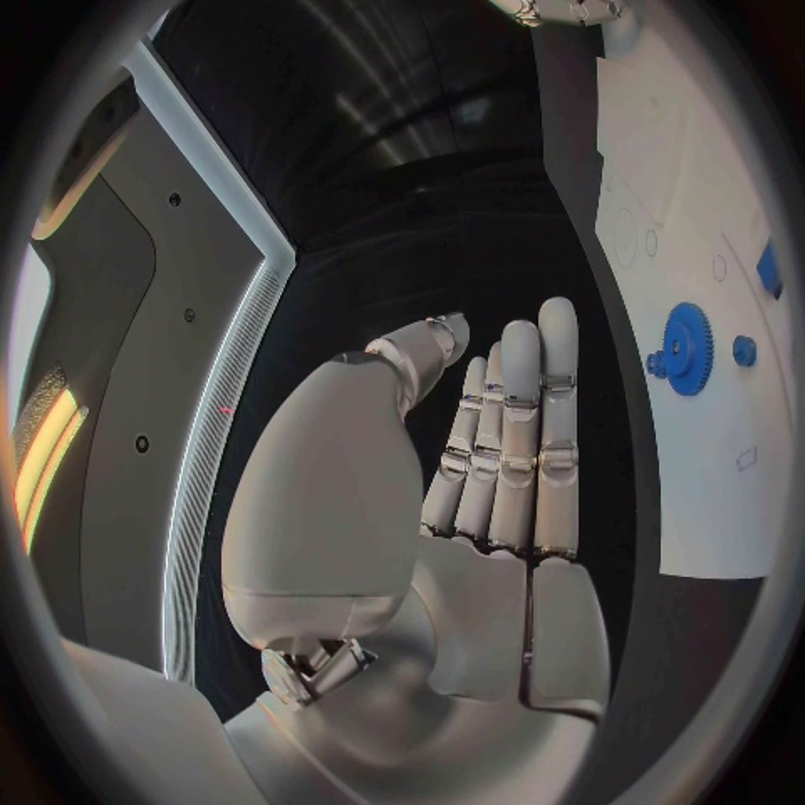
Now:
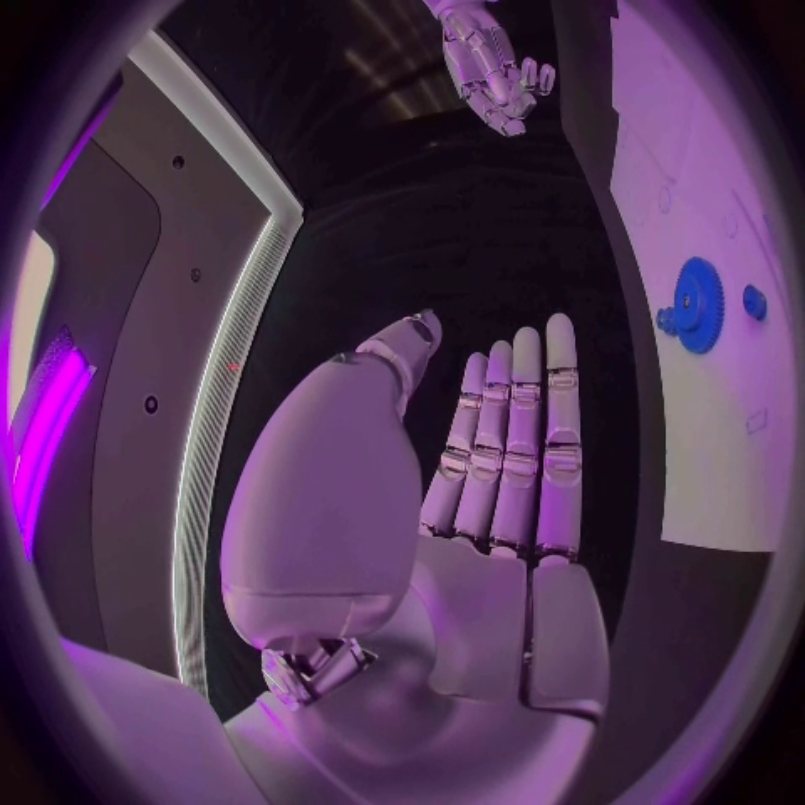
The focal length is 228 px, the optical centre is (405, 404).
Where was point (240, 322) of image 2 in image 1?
[233, 365]
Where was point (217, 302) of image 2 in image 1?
[210, 343]
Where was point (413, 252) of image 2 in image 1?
[404, 299]
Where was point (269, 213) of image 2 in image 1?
[262, 256]
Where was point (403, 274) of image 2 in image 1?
[394, 321]
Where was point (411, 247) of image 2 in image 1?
[402, 294]
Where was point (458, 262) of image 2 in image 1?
[448, 308]
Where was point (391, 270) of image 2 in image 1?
[383, 317]
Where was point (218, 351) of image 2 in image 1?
[211, 392]
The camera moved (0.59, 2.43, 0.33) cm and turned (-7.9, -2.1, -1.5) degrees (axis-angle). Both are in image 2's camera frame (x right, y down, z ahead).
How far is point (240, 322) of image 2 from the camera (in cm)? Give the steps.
In image 1: (233, 365)
Lens distortion: too large to triangulate
Estimated depth ≈ 132.6 cm
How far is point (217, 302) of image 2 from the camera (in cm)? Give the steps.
In image 1: (210, 343)
Lens distortion: too large to triangulate
Estimated depth ≈ 121.0 cm
